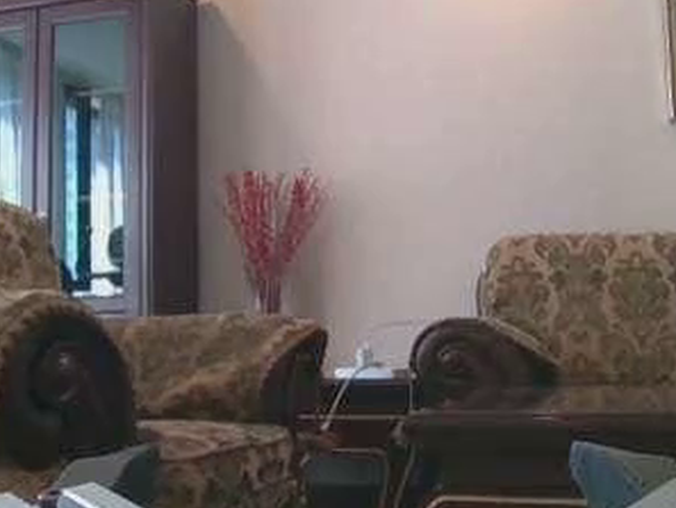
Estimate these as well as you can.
How much distance separates the camera from the spot at (303, 130)? Measure in m.
Answer: 3.31
Depth to the spot at (276, 256), please. Measure in m.
Answer: 3.12
Check the photo: how much farther is the spot at (333, 58) than the spot at (210, 454)? Measure in m.
Answer: 1.97
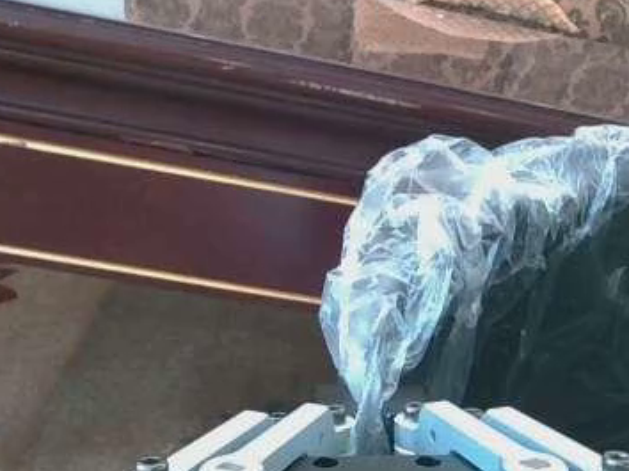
How much distance separates the camera from the spot at (169, 251)? Measure in m.
Answer: 0.55
Depth to the spot at (89, 319), please. Measure in m.
Answer: 1.02
Check the photo: how much farther is the spot at (517, 9) than the spot at (182, 345)? Measure in m.
Answer: 0.53
